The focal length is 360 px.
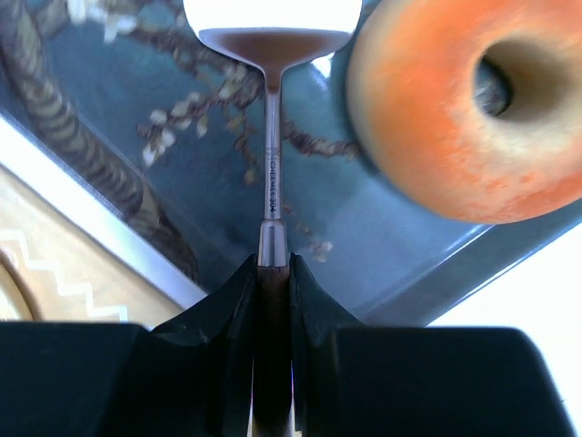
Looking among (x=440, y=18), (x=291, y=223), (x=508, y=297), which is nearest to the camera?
(x=440, y=18)

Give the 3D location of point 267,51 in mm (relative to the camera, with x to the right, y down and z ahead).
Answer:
(-8, -59, 122)

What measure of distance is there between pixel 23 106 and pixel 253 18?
0.275 ft

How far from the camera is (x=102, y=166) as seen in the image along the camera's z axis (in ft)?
0.434

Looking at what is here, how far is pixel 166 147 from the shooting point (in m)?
0.137

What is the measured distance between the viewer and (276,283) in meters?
0.115

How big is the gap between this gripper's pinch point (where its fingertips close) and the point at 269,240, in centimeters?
3.4

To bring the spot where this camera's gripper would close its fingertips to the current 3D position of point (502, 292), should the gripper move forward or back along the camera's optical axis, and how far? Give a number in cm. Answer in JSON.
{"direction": "forward", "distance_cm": 3.0}

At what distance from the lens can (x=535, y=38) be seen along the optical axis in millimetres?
96

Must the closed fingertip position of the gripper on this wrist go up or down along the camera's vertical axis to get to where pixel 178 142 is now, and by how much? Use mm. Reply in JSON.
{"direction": "up", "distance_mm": 48}

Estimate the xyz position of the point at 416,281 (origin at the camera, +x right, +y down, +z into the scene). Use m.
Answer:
(0.059, 0.027, 0.169)

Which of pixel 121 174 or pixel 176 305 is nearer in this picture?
pixel 121 174

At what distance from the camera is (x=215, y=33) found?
119 millimetres

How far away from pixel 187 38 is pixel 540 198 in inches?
5.08

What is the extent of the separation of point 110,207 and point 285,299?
73 millimetres

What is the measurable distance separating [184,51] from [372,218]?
98mm

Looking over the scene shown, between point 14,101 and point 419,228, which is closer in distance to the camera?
point 14,101

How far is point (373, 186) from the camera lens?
5.83 inches

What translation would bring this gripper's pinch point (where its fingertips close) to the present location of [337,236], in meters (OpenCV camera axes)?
(0.027, -0.011, 0.007)

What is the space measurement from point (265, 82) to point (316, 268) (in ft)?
0.268

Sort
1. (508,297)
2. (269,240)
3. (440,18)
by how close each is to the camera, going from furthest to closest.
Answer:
(508,297), (269,240), (440,18)

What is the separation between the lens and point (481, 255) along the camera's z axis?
0.519ft

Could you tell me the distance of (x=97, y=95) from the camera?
128 millimetres

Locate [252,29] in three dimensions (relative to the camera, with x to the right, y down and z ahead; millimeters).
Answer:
(-13, -66, 120)

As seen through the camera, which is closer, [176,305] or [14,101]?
[14,101]

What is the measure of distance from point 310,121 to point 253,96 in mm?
23

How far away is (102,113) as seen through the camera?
0.131 meters
